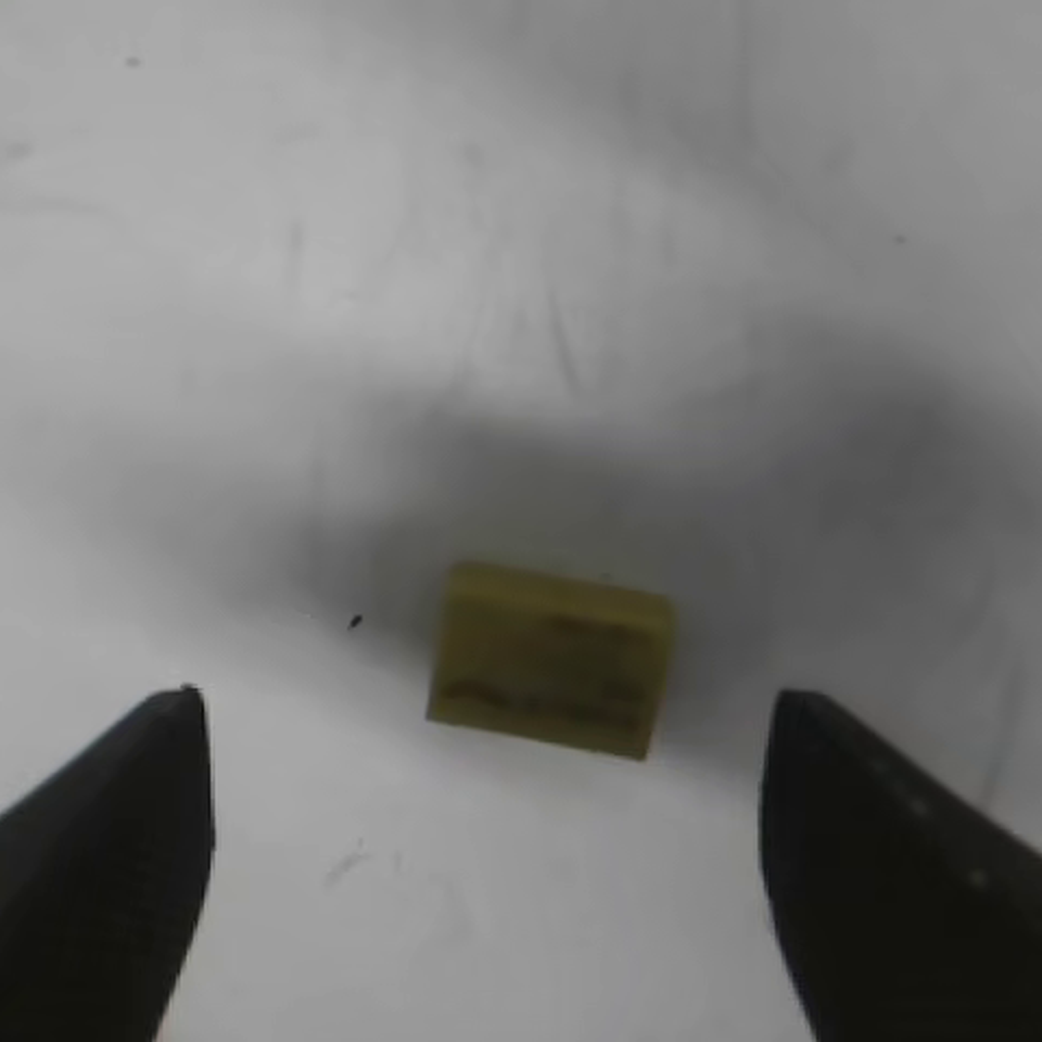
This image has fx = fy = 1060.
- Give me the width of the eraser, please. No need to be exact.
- Measured across, the eraser comes to 3 cm.
